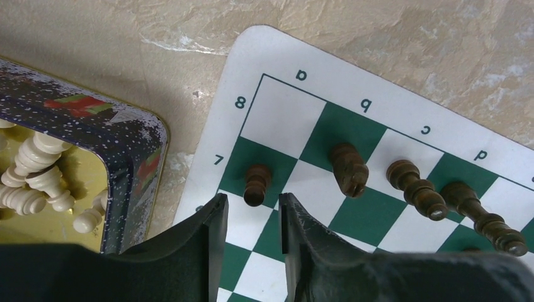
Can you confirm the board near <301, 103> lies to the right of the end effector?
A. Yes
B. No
A.
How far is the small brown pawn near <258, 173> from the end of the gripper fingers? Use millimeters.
15 millimeters
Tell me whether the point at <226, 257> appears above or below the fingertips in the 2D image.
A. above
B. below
B.
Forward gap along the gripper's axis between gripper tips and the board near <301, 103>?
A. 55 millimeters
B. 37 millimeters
B.
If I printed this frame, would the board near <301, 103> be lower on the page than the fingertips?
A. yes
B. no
B.
